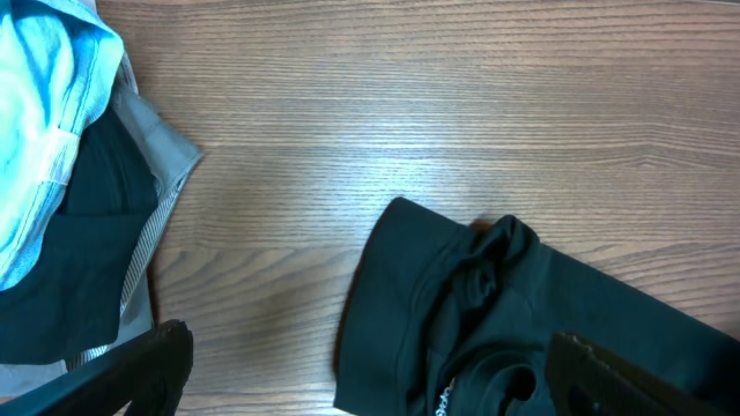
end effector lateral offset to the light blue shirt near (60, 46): 16.7 cm to the left
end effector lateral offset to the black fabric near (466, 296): 8.2 cm to the right
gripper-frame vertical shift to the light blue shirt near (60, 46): 6.2 cm up
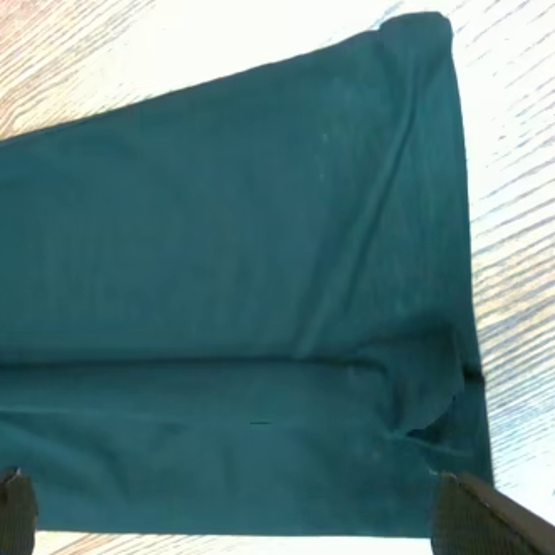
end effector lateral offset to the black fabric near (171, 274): 4.0 cm to the left
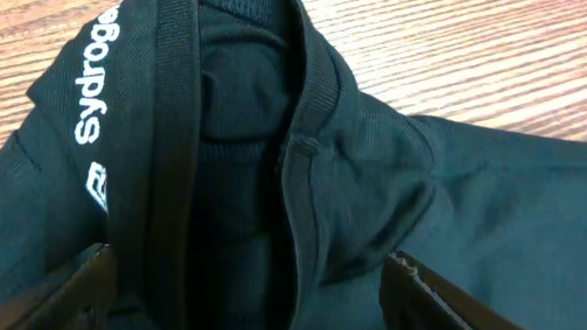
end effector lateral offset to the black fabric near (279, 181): 0.9 cm to the right
